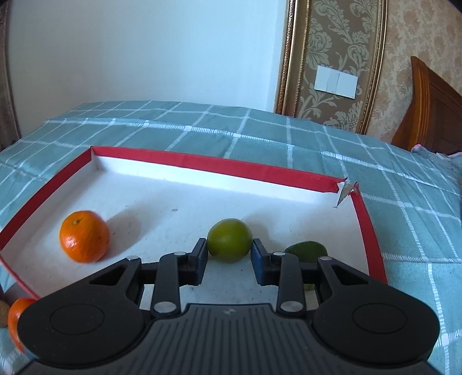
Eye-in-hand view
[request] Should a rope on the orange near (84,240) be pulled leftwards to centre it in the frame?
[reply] no
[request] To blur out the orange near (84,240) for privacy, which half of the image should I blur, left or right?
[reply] left
